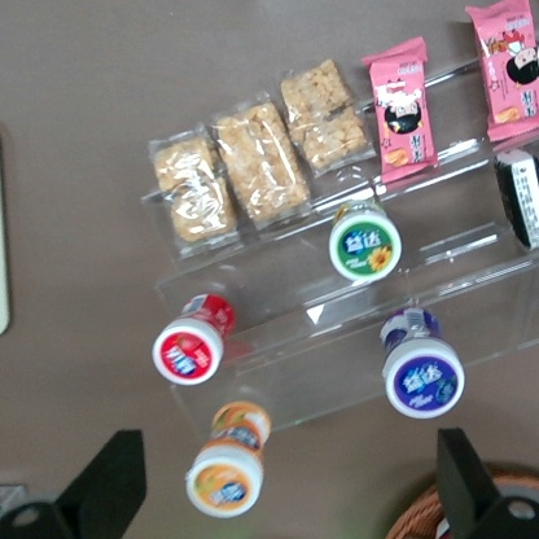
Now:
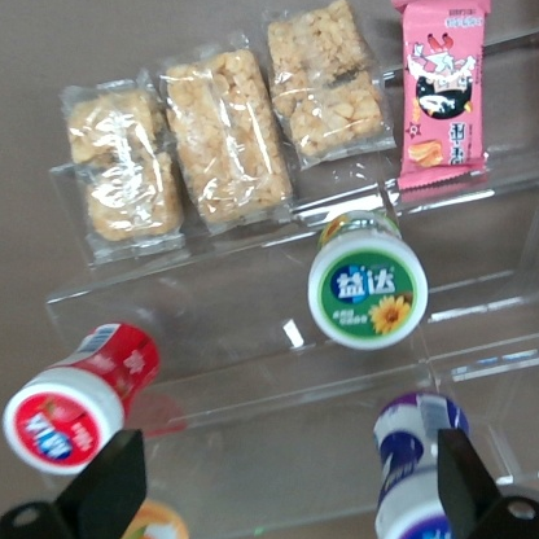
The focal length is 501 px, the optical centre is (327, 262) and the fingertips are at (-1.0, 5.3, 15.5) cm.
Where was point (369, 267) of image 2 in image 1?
[364, 231]
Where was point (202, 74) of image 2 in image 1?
[242, 122]
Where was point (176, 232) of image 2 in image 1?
[234, 230]
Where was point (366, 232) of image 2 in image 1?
[361, 212]
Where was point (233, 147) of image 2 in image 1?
[267, 168]
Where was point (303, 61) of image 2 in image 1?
[308, 105]
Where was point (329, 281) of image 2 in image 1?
[341, 243]
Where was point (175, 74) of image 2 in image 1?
[223, 124]
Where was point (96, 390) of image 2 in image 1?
[206, 328]
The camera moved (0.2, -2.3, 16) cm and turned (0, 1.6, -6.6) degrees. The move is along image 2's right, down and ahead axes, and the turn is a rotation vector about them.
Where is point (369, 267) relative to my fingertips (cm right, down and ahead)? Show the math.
Same point in image 1: (364, 231)
Lens distortion: small
With the camera's turn undone = (364, 231) rotated by (0, -1.6, 6.6) degrees = (353, 235)
Parallax in y = 235 − 267 = -32 px
Pixels from centre = 235 − 262 = -27 px
Depth = (focal length × move down − pixels from centre × move ahead) ÷ parallax = (501 × (-2.3) − (-27) × 16) ÷ (-32) = (-1152.3 − (-432)) ÷ (-32) = -720.3 ÷ (-32) = 22.5 cm
Right of the camera = (x − centre x) × depth ÷ focal length = (369 − 327) × 22.5 ÷ 501 = 1.9 cm
Down from the camera = (y − centre y) × depth ÷ focal length = (267 − 262) × 22.5 ÷ 501 = 0.2 cm
Offset = (right, down, depth) − fingertips = (1.9, 0.2, 22.5) − (-1.0, 5.3, 15.5) = (2.9, -5.1, 7.0) cm
Between the fingers? no
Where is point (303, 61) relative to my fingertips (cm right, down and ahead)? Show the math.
Same point in image 1: (308, 105)
Lens distortion: small
With the camera's turn undone = (308, 105) rotated by (0, -1.6, 6.6) degrees = (312, 103)
Parallax in y = 103 − 61 = 42 px
Pixels from centre = 103 − 262 = -159 px
Depth = (focal length × move down − pixels from centre × move ahead) ÷ parallax = (501 × (-2.3) − (-159) × 16) ÷ 42 = (-1152.3 − (-2544)) ÷ 42 = 1391.7 ÷ 42 = 33.1 cm
Right of the camera = (x − centre x) × depth ÷ focal length = (303 − 327) × 33.1 ÷ 501 = -1.6 cm
Down from the camera = (y − centre y) × depth ÷ focal length = (61 − 262) × 33.1 ÷ 501 = -13.3 cm
Offset = (right, down, depth) − fingertips = (-1.6, -13.3, 33.1) − (-1.0, 5.3, 15.5) = (-0.6, -18.6, 17.6) cm
Between the fingers? no
